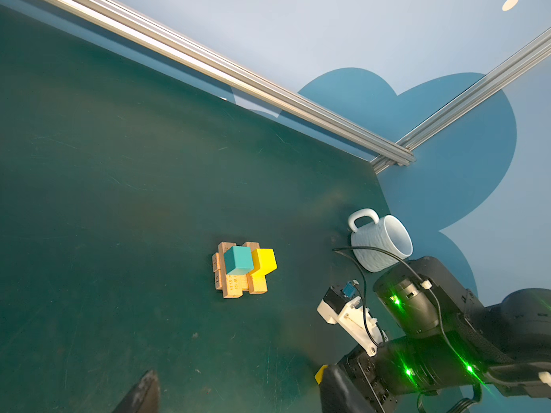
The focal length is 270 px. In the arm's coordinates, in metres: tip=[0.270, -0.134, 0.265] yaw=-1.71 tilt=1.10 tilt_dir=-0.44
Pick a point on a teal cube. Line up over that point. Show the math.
Teal cube: at (239, 264)
Where the gripper would land: (115, 395)
Offset right in the image: about 0.116 m
Offset up in the image: about 0.138 m
Image right, in the arm's axes = (cos(yaw), sin(yaw)) = (cos(-1.71), sin(-1.71)) = (-0.139, -0.990)
Image up, in the arm's axes = (-sin(yaw), cos(yaw)) = (0.990, -0.139)
Move = offset right * image right + offset up * image up = 0.116 * (-0.139, -0.990) + 0.138 * (0.990, -0.139) = (0.120, -0.134) m
Target = tip + move = (0.270, -0.134) + (0.120, -0.134) = (0.390, -0.268) m
Length of the move = sqrt(0.120^2 + (-0.134)^2) = 0.180 m
Already lined up (within 0.02 m)? 0.180 >= 0.02, so no
